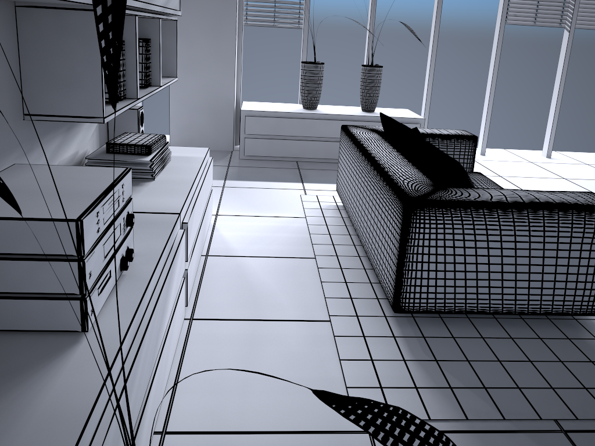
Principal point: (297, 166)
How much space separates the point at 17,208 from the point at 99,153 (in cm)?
177

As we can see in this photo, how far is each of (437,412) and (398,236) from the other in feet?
2.08

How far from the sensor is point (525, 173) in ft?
15.5

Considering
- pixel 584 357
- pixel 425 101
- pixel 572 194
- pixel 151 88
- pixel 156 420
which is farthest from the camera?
pixel 425 101

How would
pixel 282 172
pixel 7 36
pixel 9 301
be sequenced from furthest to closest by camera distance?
pixel 282 172 → pixel 7 36 → pixel 9 301

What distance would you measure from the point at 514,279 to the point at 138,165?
165 centimetres

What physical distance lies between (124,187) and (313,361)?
935 mm

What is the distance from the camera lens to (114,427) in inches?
39.2

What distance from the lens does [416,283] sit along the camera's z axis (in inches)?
79.6

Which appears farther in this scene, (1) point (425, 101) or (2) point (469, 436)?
(1) point (425, 101)

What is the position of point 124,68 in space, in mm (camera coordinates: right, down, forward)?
(-769, -434, 2270)

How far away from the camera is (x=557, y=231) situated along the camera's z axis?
6.58ft

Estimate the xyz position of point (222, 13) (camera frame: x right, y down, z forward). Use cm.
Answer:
(-68, -138, 461)

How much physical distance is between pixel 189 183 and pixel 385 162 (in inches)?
36.9

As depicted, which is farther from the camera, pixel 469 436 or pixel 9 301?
pixel 469 436

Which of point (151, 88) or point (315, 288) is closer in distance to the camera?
point (315, 288)

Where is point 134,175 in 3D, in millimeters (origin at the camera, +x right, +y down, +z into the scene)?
(-730, 43, 2294)

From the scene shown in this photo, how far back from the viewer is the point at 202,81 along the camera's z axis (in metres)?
4.75

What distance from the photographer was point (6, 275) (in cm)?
110

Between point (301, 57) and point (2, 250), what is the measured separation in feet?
13.7

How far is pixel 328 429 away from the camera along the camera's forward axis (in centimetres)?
152

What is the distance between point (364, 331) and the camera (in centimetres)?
203

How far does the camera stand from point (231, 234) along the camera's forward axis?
293 centimetres
